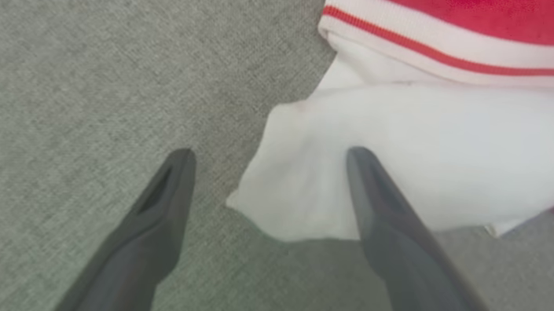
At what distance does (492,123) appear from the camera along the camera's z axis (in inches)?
3.90

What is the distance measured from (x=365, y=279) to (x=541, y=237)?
0.069 m

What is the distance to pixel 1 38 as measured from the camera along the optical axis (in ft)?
0.438

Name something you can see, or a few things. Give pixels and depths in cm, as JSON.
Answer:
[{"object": "white sleeve", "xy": [453, 160], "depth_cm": 10.0}]

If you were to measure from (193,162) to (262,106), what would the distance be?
0.130 feet

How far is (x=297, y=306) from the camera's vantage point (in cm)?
12.8

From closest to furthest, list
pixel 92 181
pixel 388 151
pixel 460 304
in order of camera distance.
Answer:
pixel 460 304, pixel 388 151, pixel 92 181

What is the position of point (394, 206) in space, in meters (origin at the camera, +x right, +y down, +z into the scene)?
(0.025, 0.011, 0.082)

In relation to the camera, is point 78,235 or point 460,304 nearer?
point 460,304

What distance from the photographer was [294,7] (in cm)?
13.6

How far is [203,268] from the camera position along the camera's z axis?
0.126m

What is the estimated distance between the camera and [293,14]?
0.445 ft

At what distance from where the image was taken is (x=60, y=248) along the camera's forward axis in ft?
0.405

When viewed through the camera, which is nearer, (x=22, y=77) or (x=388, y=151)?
(x=388, y=151)

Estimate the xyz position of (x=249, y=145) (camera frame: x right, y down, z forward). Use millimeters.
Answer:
(-9, -3, 130)

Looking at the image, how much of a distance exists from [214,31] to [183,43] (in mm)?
11

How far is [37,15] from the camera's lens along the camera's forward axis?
0.135 meters

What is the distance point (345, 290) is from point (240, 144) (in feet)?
0.196
